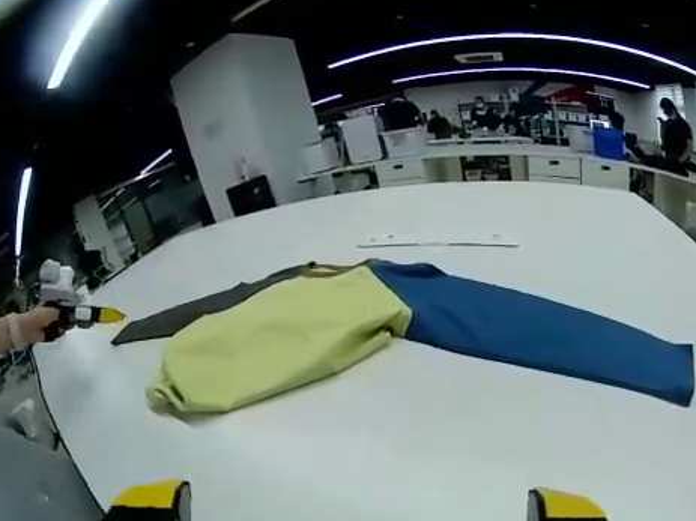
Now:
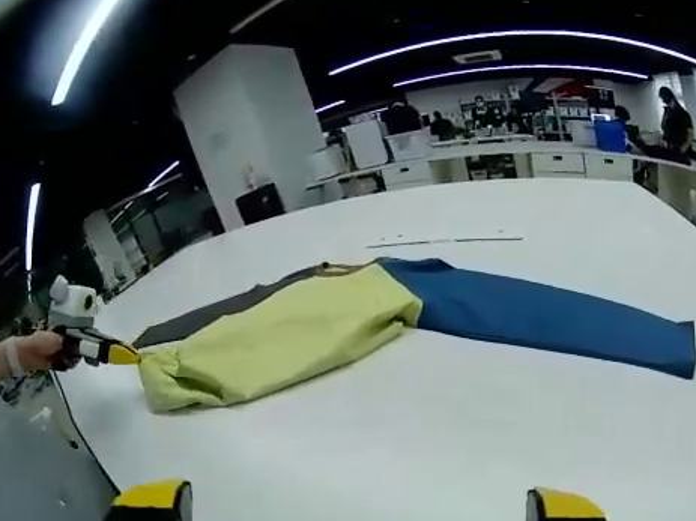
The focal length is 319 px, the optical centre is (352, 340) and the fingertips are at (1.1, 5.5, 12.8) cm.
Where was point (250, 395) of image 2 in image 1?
[230, 405]
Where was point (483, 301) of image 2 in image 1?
[474, 312]
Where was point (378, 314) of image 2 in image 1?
[364, 322]
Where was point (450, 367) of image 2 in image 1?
[438, 384]
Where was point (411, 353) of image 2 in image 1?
[398, 365]
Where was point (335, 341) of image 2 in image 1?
[319, 350]
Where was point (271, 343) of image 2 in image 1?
[252, 349]
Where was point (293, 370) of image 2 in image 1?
[274, 380]
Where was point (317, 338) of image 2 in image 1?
[300, 347]
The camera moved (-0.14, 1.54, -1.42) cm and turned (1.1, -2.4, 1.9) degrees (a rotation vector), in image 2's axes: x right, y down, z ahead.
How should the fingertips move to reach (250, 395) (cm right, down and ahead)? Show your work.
In image 1: (230, 405)
Lens distortion: small
Without the rotation = (230, 405) rotated by (-1.1, 2.4, -1.9) degrees = (247, 414)
Shift in y = 414 - 395 = 19 px
Pixels from centre = 414 - 340 = 74 px
Depth = (focal length * move down - pixels from centre * move ahead) / shift = (319 * 1.54 - 74 * (-1.42)) / 19 = (491.26 - (-105.08)) / 19 = 596.34 / 19 = 31.4 cm
Right of the camera ~ -10.5 cm
Down from the camera ~ 5.7 cm
From the fingertips = (right, down, depth) - fingertips = (-10.5, 5.7, 31.4) - (1.1, 5.5, 12.8) = (-11.6, 0.2, 18.6) cm
Between the fingers? no
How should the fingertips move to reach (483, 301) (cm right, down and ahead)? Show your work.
In image 1: (474, 312)
Lens distortion: too large to triangulate
Depth by eye ~ 33.3 cm
Right of the camera ~ 14.6 cm
Down from the camera ~ -4.4 cm
From the fingertips = (right, down, depth) - fingertips = (14.6, -4.4, 33.3) - (1.1, 5.5, 12.8) = (13.5, -9.9, 20.5) cm
Between the fingers? no
